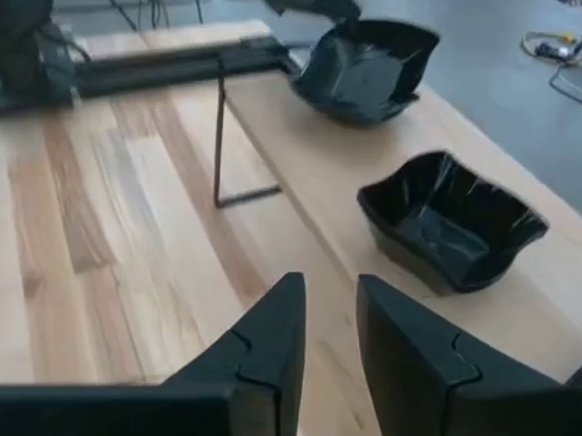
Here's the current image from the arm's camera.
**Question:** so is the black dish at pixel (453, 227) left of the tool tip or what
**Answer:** nope

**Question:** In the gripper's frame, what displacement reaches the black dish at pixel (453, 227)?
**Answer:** 10.1 centimeters right, 6.2 centimeters down and 19.0 centimeters forward

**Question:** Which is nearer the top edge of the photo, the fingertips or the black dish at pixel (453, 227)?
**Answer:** the black dish at pixel (453, 227)

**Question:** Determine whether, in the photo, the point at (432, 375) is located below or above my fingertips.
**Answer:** below

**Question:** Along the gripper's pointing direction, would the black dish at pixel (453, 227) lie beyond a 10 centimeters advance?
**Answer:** yep

